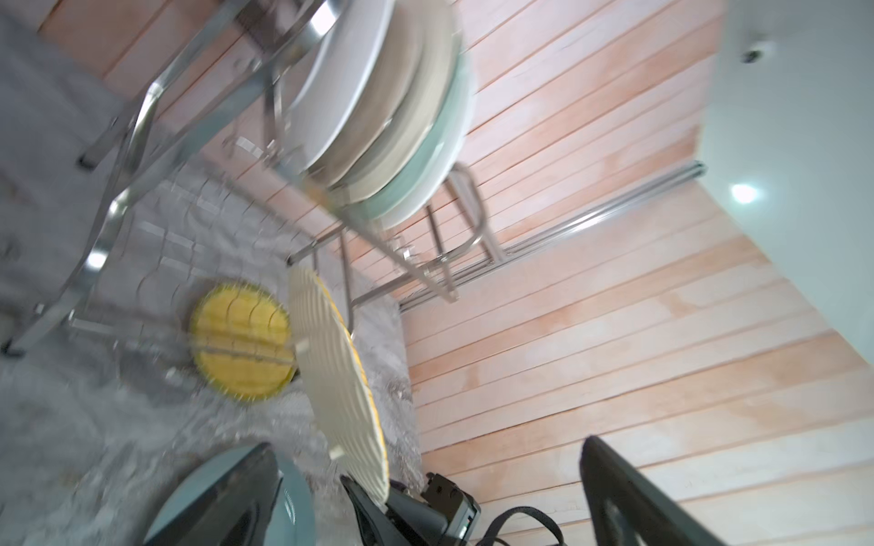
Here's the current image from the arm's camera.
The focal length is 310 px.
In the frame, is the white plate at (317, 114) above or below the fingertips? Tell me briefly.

In the frame, the white plate at (317, 114) is above the fingertips.

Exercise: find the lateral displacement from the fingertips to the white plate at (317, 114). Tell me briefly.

Probably 0.07 m to the left.

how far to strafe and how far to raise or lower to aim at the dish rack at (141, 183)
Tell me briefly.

About 0.23 m to the left and 0.04 m up.

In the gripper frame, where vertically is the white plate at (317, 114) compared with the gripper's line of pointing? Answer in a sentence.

Move 0.09 m up.

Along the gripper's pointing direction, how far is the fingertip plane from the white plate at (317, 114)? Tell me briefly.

Still 0.18 m.

